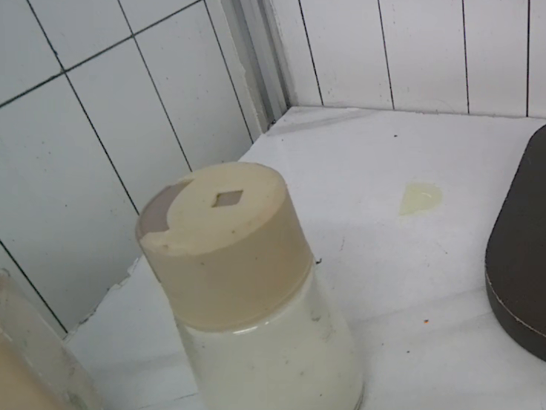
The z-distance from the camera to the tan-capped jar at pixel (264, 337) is 191 mm.
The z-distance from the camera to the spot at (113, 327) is 316 mm.
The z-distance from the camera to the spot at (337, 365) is 209 mm.
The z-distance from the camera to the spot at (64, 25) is 376 mm.
